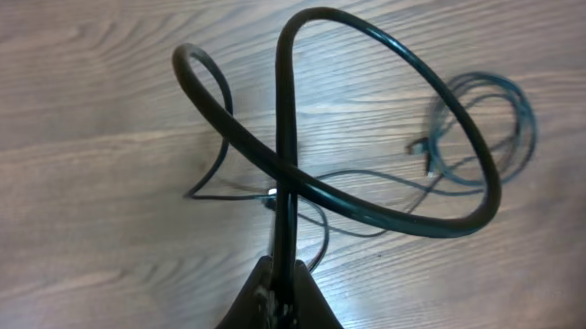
- Is it more than 0.8 m from the camera to the spot at <585, 200>?
= Nope
- How far from the spot at <168, 246> is the spot at <585, 200>, in m? Number only.
= 0.538
- depth from camera for the spot at <126, 197>
I need it in m. Number only.
= 0.378
- Report the depth value at the spot at <446, 57>. I need it in m. Number only.
= 0.388
- From where this photo was taken, how far away is the spot at <142, 218>, in m? Number only.
= 0.383
- Estimate the camera's range to the spot at <168, 246>. I need it in m. Number only.
= 0.391
- the depth at the spot at <476, 22>, in m? Number only.
= 0.385
